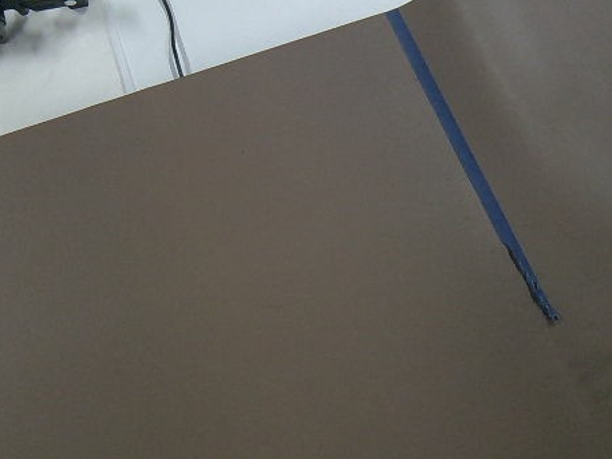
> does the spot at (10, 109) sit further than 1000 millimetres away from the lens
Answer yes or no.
No.
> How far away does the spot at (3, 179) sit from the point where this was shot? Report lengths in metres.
Approximately 0.432 metres.
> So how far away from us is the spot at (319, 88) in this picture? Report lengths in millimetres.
About 457 millimetres.
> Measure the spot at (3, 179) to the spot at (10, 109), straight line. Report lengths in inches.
It's about 5.9 inches.
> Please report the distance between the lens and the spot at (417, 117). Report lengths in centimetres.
Roughly 44.7 centimetres.
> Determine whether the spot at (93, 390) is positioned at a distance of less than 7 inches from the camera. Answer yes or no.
No.
